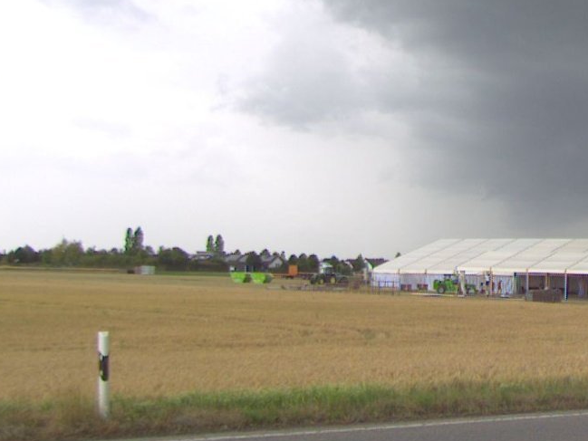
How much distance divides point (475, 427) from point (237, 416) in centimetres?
257

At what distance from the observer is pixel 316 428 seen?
9116 millimetres

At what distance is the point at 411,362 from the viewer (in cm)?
1593

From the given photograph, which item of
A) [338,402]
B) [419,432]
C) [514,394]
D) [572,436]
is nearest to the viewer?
[572,436]

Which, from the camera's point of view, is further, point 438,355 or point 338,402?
point 438,355

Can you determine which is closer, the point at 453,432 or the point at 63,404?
the point at 453,432

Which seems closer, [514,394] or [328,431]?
[328,431]

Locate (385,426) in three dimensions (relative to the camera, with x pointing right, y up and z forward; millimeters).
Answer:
(943, -2062, 9244)

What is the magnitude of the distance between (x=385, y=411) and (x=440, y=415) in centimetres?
65

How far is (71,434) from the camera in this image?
357 inches

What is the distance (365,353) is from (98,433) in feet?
29.2

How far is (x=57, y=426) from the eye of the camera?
30.3 feet

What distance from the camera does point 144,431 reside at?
9177mm

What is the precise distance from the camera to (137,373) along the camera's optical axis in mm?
14893

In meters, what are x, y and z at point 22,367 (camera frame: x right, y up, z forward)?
(-4.31, -2.34, 15.95)

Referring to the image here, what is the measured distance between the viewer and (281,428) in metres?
9.12

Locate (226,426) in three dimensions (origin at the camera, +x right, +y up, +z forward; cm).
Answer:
(-65, -202, 934)

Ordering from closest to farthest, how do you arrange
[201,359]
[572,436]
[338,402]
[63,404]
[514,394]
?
[572,436] < [63,404] < [338,402] < [514,394] < [201,359]

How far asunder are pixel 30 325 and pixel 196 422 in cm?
2145

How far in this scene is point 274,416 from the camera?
32.3 feet

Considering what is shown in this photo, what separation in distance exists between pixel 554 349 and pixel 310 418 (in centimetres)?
1047

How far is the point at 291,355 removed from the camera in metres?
17.6

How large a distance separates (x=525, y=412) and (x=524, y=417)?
0.66 ft
